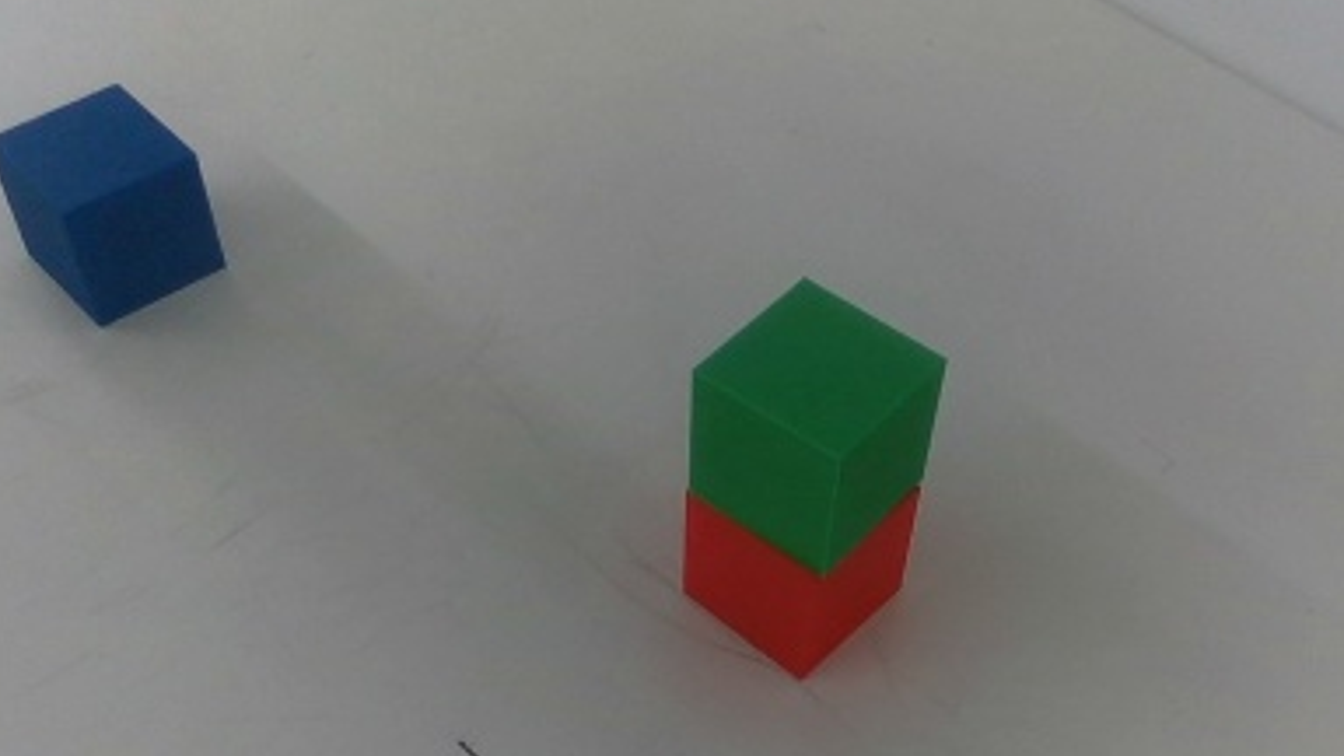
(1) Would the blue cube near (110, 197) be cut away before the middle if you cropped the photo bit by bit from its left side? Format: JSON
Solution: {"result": "yes"}
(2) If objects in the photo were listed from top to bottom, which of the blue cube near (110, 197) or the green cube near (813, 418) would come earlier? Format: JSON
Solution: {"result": "the blue cube"}
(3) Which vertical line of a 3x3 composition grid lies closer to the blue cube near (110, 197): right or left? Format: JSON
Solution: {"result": "left"}
